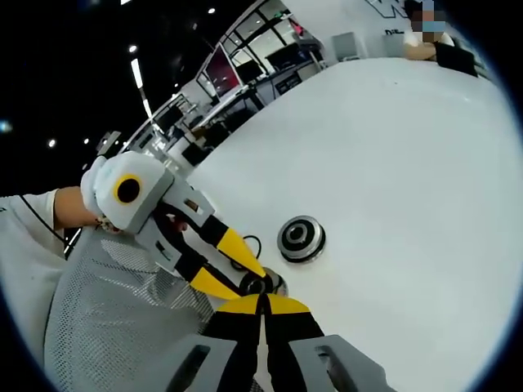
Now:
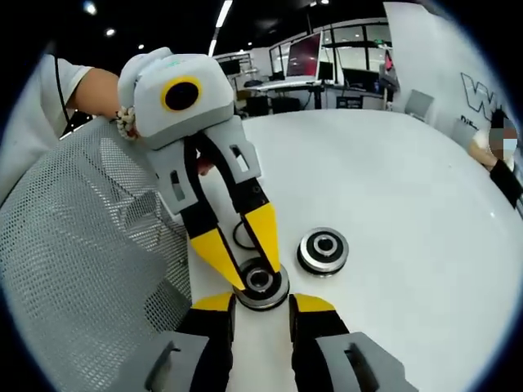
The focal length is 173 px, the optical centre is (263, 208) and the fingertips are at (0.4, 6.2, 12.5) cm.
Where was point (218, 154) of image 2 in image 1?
[179, 212]
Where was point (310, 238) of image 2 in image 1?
[283, 234]
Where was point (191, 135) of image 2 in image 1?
[155, 209]
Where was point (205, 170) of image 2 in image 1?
[183, 225]
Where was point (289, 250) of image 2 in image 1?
[275, 251]
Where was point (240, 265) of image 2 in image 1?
[239, 285]
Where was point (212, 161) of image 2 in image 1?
[181, 217]
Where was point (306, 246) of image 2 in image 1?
[282, 242]
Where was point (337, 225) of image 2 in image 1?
[303, 211]
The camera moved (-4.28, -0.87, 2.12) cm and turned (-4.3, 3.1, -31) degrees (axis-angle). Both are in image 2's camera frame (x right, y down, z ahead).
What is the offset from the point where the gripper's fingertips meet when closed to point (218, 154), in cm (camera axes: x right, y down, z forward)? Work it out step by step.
Match in image 1: (179, 212)
Lens distortion: too large to triangulate
Estimated depth ≈ 13.3 cm
Right of the camera ≈ -3.6 cm
Down from the camera ≈ -4.4 cm
From the fingertips = (right, down, depth) − fingertips = (-3.6, -4.4, 13.3) − (0.4, 6.2, 12.5) = (-4.0, -10.6, 0.8) cm
If I closed now, would that point be between the fingertips? no
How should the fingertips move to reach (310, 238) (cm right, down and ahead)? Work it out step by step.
Match in image 1: (283, 234)
Lens distortion: small
Without the rotation = (283, 234) rotated by (4.3, -3.1, 31) degrees = (261, 225)
Disparity in x = 261 − 310 = -49 px
Pixels from centre = 261 − 263 = -2 px
Depth = (focal length × move right − pixels from centre × move ahead) ÷ disparity = (173 × (-4.28) − (-2) × 2.12) ÷ (-49) = (-740.44 − (-4.24)) ÷ (-49) = -736.2 ÷ (-49) = 15.0 cm
Right of the camera ≈ 4.3 cm
Down from the camera ≈ 2.6 cm
From the fingertips = (right, down, depth) − fingertips = (4.3, 2.6, 15.0) − (0.4, 6.2, 12.5) = (3.9, -3.6, 2.5) cm
If I closed now, would that point be between the fingertips? no
